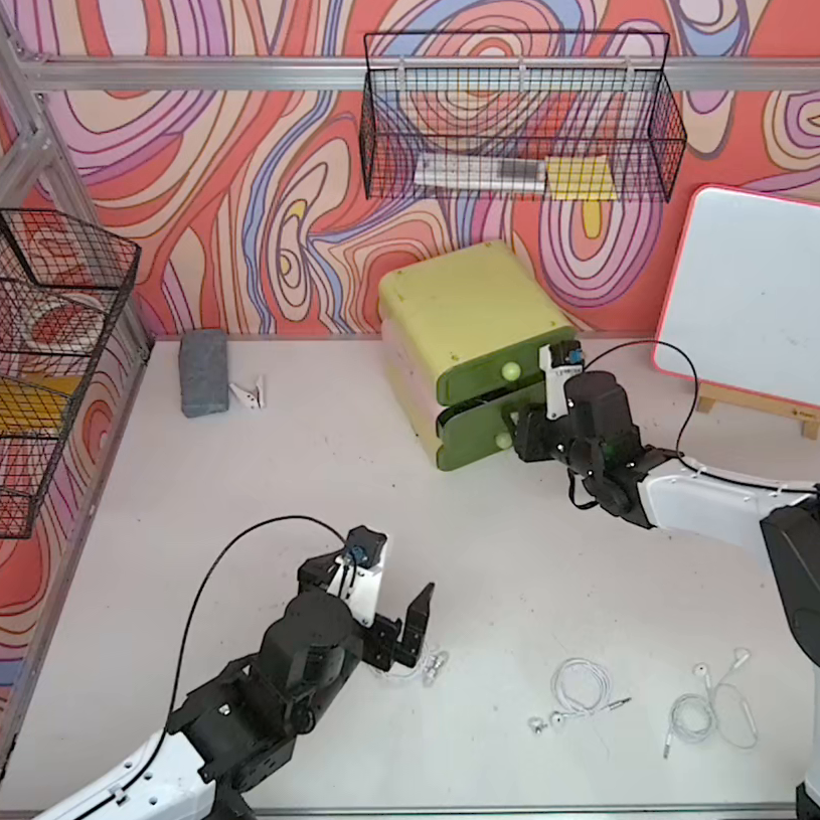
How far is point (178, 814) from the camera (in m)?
0.534
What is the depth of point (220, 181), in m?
1.043
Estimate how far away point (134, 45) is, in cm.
89.9
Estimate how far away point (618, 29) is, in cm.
89.5
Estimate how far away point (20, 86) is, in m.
0.894
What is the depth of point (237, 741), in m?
0.575
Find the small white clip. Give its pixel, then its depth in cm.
(255, 397), 111.6 cm
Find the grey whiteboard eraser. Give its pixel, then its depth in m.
(204, 377), 1.137 m
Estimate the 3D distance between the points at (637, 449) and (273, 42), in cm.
65.6
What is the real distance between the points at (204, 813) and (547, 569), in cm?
51.0
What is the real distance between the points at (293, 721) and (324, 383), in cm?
63.3
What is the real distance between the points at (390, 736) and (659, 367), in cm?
63.6
